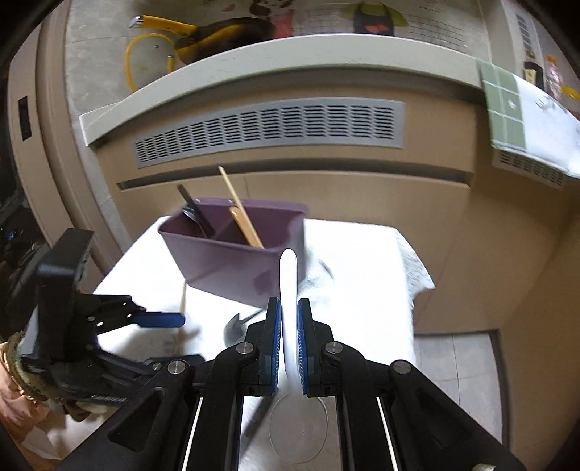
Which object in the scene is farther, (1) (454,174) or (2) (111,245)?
(2) (111,245)

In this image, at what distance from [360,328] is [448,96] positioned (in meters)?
0.383

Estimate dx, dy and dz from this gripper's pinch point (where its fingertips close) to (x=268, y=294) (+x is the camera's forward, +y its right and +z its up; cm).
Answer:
(12.6, -2.5, -1.9)

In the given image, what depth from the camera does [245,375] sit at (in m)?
0.069

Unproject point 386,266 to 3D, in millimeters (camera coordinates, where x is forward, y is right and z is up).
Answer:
(313, 147, -31)

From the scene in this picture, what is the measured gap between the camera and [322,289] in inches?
11.66

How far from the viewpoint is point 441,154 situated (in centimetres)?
29.5

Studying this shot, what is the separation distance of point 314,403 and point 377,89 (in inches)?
16.71

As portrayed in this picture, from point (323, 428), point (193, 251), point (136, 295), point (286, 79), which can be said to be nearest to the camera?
point (323, 428)

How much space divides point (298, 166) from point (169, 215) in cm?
36.7

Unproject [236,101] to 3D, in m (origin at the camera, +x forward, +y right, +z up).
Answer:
(0.326, -0.094, 0.255)

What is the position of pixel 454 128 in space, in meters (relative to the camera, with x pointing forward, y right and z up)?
(0.259, 0.279, 0.199)

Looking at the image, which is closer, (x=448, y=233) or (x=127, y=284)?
(x=127, y=284)

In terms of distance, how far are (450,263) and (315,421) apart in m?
0.453

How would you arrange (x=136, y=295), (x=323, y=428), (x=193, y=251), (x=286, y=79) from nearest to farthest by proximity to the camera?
1. (x=323, y=428)
2. (x=193, y=251)
3. (x=286, y=79)
4. (x=136, y=295)

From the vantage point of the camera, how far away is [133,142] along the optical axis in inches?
16.10

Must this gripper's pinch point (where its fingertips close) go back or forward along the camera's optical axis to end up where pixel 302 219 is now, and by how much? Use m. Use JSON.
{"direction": "forward", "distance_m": 0.114}

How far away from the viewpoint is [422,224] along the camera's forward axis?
1.268ft

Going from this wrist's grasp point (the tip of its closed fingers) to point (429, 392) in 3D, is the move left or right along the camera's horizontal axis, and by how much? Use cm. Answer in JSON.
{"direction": "right", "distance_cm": 4.3}

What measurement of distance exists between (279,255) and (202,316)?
15.6cm

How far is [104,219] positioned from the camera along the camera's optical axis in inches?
20.58

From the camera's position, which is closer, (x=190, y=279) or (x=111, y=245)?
(x=190, y=279)

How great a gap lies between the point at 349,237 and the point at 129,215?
0.649m

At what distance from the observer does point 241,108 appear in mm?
331

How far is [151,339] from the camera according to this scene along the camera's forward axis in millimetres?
245

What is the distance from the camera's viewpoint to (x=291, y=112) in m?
0.322

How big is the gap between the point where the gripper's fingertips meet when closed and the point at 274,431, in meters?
0.143
